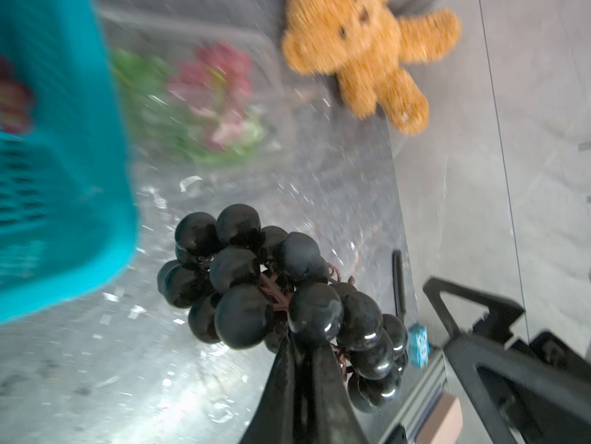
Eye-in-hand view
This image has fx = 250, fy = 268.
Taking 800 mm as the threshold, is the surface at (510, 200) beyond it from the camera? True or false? false
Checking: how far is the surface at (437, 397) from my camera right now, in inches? 22.9 in
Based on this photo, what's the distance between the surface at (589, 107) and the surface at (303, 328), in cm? 54.7 cm
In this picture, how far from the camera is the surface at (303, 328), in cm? 8.4 cm
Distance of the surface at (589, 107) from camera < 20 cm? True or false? false
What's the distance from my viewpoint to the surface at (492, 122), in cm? 43.9 cm
